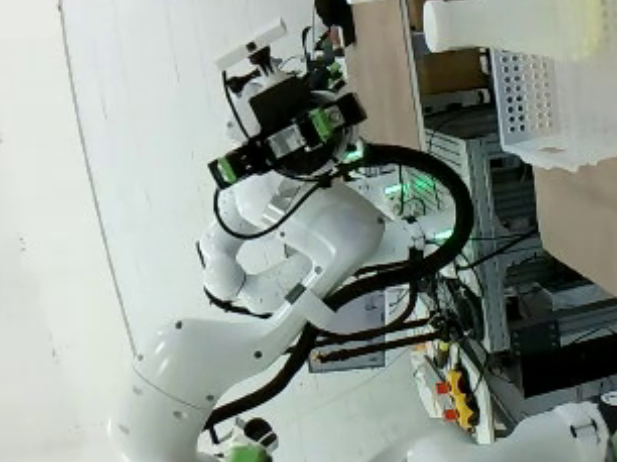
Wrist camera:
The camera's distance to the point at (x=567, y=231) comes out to three feet.
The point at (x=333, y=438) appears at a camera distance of thirteen feet.
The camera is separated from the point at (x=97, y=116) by thirteen feet.
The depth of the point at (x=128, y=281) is fourteen feet.
